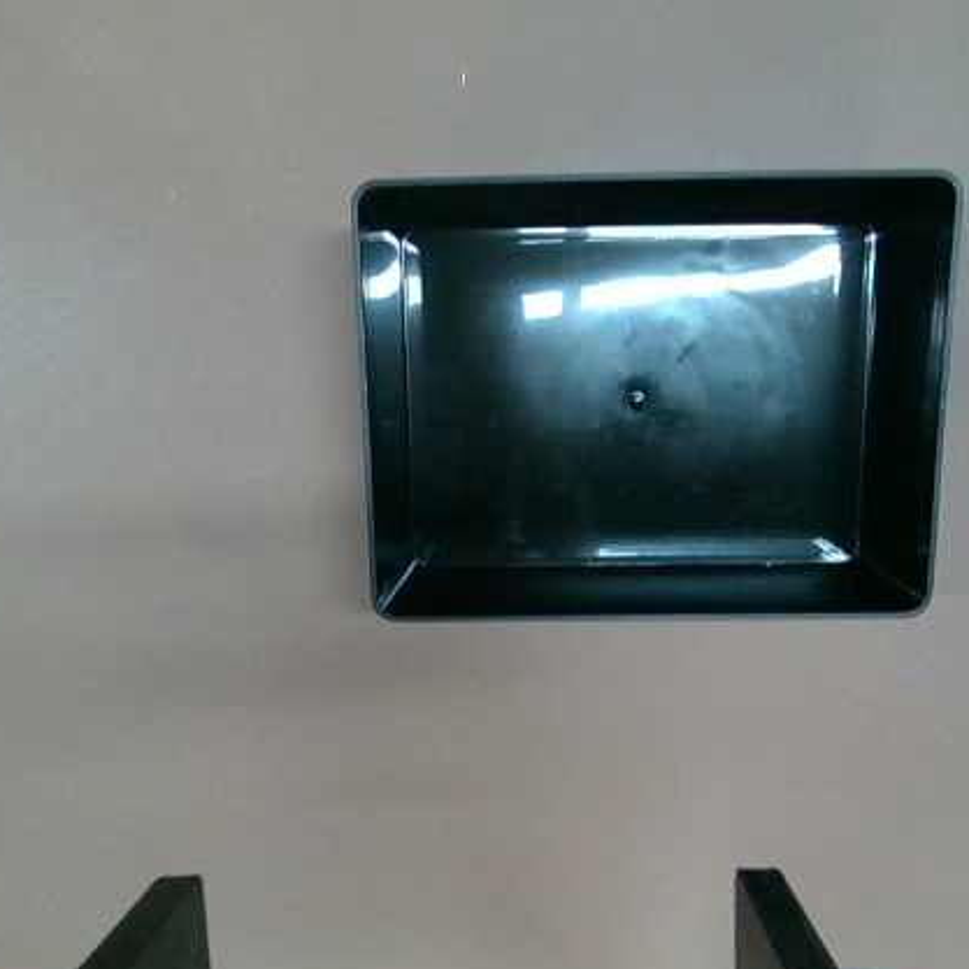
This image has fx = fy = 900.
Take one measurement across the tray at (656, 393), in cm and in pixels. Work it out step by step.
Real size: about 33.5 cm
Edges: (366, 396), (943, 393)
Size in pixels = sqrt((943 - 366)^2 + (396 - 393)^2) = 577 px
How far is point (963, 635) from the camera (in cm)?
61.9
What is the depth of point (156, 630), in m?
0.635
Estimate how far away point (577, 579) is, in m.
0.591
